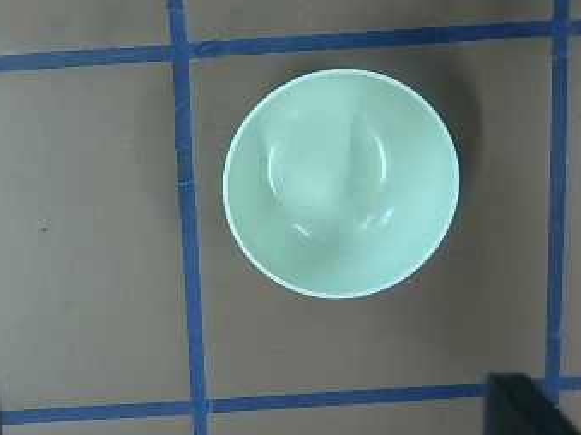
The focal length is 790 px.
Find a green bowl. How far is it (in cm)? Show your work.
Location: (340, 165)
Opposite edges: (223, 183), (458, 183)
Size in the image = 458 - 223 = 235 px
Actual size ≈ 13.5 cm
Distance from the camera = focal length * actual size / size in the image = 790 * 13.5 / 235 = 45.4 cm
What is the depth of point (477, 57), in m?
0.50
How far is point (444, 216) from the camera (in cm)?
45.7
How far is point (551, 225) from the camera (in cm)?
51.6
